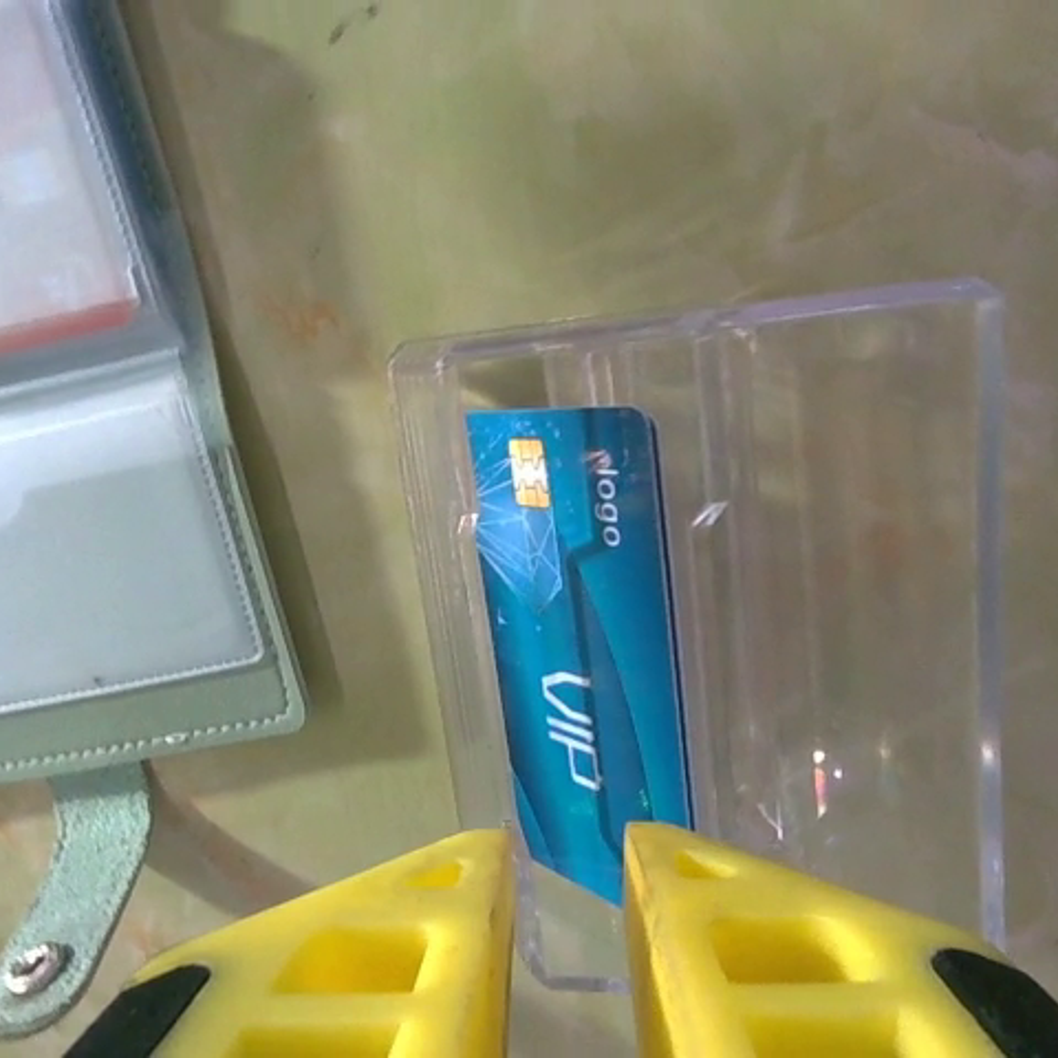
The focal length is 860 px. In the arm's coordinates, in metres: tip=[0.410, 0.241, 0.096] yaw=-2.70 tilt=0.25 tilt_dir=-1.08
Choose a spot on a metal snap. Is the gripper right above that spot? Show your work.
Metal snap: at (31, 968)
Going straight down, the gripper lands at: (569, 703)
Offset right in the picture ≈ -0.099 m
Offset up in the picture ≈ -0.050 m
Picture right, in the arm's axes = (cos(yaw), sin(yaw)) = (cos(-2.70), sin(-2.70)) = (-0.904, -0.427)
Picture up, in the arm's axes = (-sin(yaw), cos(yaw)) = (0.427, -0.904)
Move = offset right × picture right + offset up × picture up = -0.099 × (-0.904, -0.427) + (-0.050) × (0.427, -0.904) = (0.068, 0.087) m
New position = tip + move = (0.410, 0.241) + (0.068, 0.087) = (0.478, 0.328) m
Length of the move = √(0.068² + 0.087²) = 0.110 m
Lined up (within 0.02 m)? 0.110 ≥ 0.02, so no
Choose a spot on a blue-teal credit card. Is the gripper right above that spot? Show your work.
Blue-teal credit card: at (580, 640)
Going straight down, the gripper lands at: (569, 703)
Offset right in the picture ≈ 0.002 m
Offset up in the picture ≈ 0.010 m
Picture right, in the arm's axes = (cos(yaw), sin(yaw)) = (cos(-2.70), sin(-2.70)) = (-0.904, -0.427)
Picture up, in the arm's axes = (-sin(yaw), cos(yaw)) = (0.427, -0.904)
Move = offset right × picture right + offset up × picture up = 0.002 × (-0.904, -0.427) + 0.010 × (0.427, -0.904) = (0.002, -0.010) m
New position = tip + move = (0.410, 0.241) + (0.002, -0.010) = (0.412, 0.231) m
Length of the move = √(0.002² + (-0.010)²) = 0.010 m
Lined up (within 0.02 m)? 0.010 < 0.02, so yes
